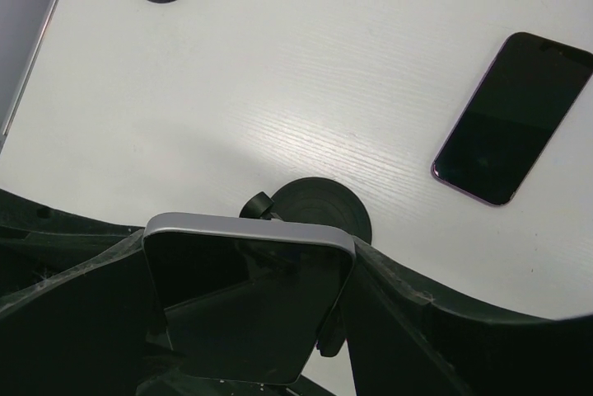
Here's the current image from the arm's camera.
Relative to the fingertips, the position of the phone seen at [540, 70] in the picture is higher.
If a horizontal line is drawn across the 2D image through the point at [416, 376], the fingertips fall above it.
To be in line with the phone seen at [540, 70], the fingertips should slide 25 centimeters right.
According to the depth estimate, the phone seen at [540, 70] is 30 centimeters from the camera.
